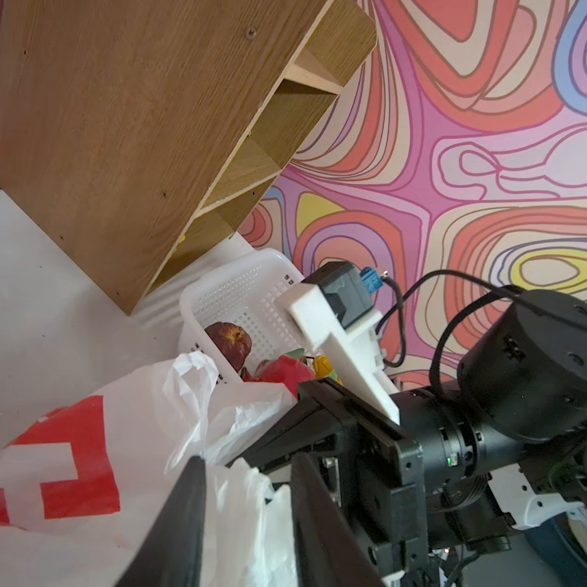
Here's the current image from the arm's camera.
> How far is the reddish-brown fruit located at (231, 339) beyond where the jaws currently end, along the gripper axis? Give it in centimeters. Spell it out.
Twenty-seven centimetres
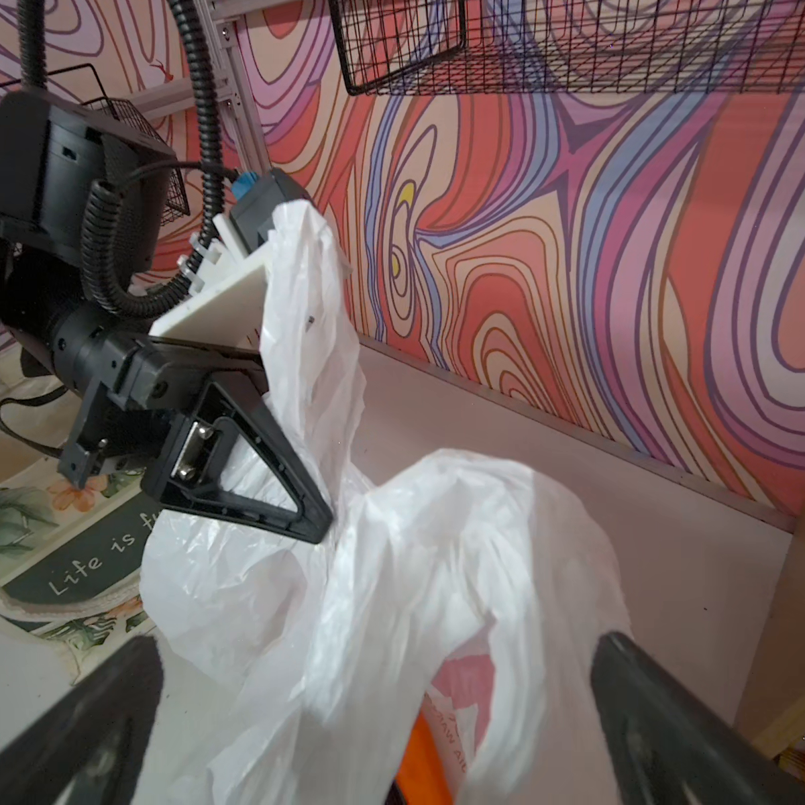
> How far is the bag located at (23, 549) beyond where the jaws currently end, along the gripper axis? Give it in centimeters. Spell it out.
Twenty-two centimetres
